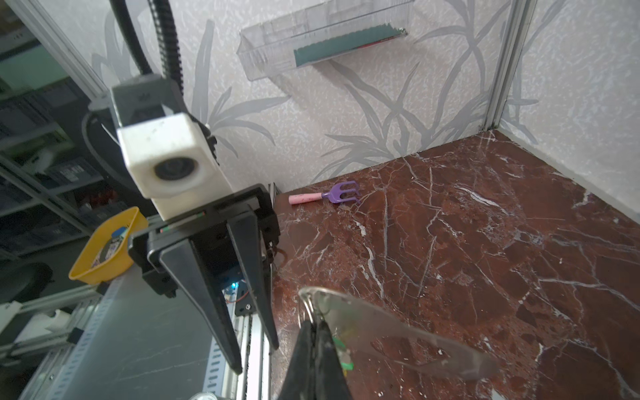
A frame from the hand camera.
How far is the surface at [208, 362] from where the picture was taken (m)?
0.443m
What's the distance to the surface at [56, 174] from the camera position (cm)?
197.0cm
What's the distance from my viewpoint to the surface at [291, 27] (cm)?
51.8cm
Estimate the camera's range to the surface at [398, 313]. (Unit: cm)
41.5cm
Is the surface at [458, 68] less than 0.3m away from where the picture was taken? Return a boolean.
false
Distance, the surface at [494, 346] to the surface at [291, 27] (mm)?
691mm
